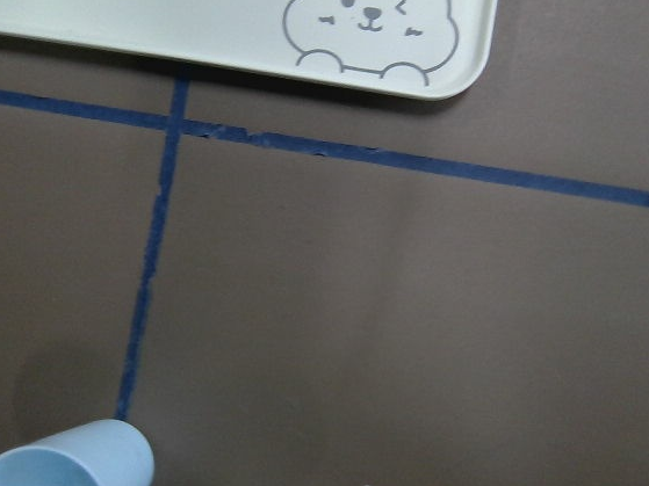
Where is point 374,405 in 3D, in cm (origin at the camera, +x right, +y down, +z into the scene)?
(3.1, 10.2, 34.0)

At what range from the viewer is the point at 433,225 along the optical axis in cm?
34.1

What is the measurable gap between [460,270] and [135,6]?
0.275 metres

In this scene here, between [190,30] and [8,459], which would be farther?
[190,30]

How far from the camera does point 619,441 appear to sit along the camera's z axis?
329 mm

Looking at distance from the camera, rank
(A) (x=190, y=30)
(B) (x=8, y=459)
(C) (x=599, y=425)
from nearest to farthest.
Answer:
(B) (x=8, y=459)
(C) (x=599, y=425)
(A) (x=190, y=30)

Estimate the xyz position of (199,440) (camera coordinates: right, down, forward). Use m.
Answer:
(-0.080, 0.127, 0.346)

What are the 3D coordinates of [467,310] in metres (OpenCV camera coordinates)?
(0.090, 0.042, 0.338)

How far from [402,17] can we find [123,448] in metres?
0.315

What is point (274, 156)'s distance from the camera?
34.8cm

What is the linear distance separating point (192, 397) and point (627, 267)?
28.6 cm

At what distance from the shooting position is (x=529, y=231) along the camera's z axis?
337mm

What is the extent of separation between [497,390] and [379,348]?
3.05 inches

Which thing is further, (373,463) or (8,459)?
(373,463)

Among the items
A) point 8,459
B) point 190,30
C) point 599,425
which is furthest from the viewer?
point 190,30

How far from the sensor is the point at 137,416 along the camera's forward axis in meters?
0.349

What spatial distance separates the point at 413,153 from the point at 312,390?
16.4cm

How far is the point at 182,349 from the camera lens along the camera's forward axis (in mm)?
348

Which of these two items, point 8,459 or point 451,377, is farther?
point 451,377

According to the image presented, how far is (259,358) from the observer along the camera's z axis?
34.5 cm

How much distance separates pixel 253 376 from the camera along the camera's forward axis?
0.345 metres

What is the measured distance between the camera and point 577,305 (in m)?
0.334

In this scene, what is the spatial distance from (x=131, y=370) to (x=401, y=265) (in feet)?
0.615
